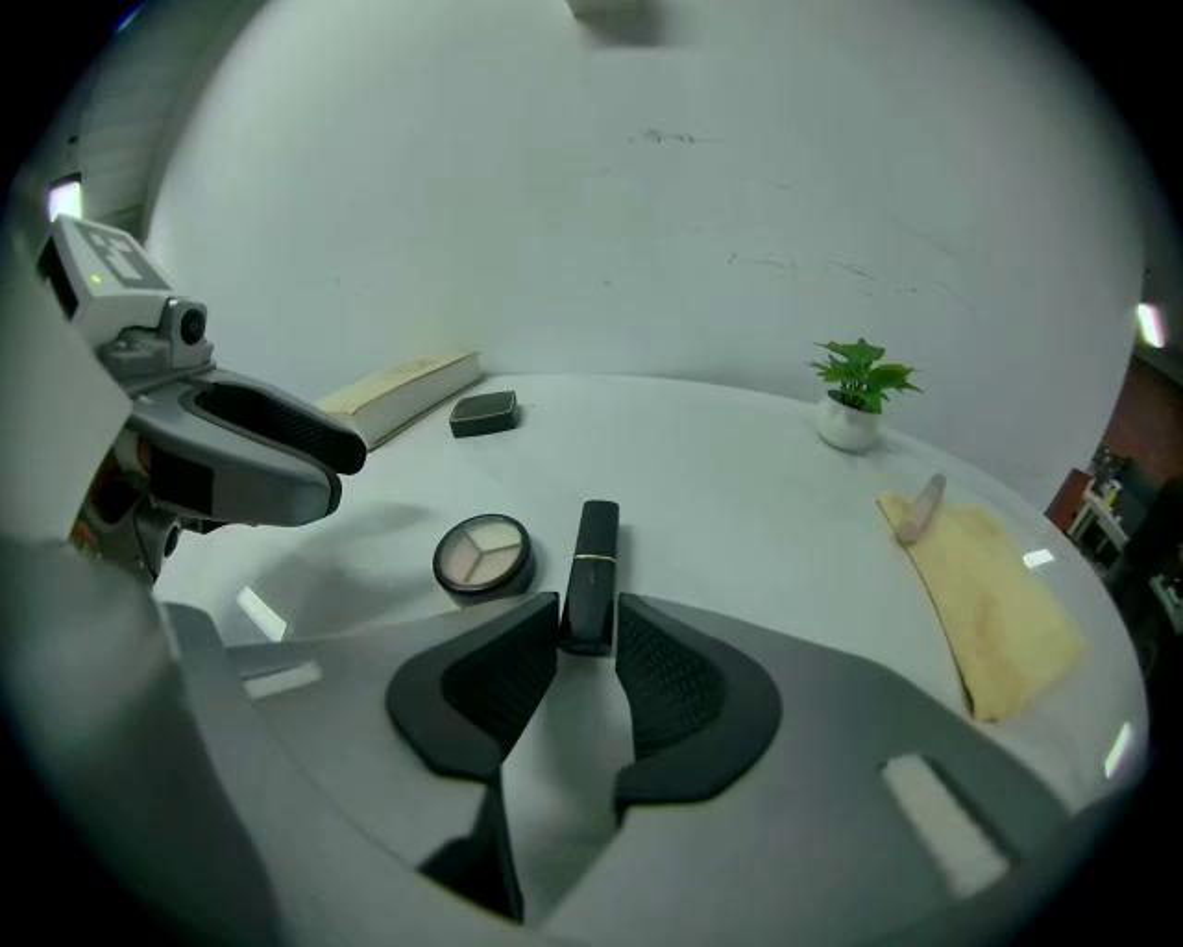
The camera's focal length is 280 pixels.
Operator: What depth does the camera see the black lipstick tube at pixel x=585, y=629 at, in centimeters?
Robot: 9.1
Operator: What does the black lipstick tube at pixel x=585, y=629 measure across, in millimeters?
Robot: 19
